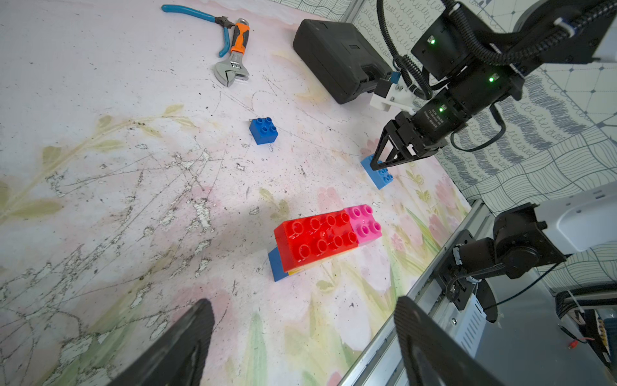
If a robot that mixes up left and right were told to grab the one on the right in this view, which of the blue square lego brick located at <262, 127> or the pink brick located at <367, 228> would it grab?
the blue square lego brick
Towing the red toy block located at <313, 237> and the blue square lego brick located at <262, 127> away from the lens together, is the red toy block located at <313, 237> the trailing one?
yes
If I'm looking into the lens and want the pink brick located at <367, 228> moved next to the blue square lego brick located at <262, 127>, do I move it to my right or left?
right
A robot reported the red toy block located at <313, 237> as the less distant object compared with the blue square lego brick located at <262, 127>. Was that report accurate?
yes
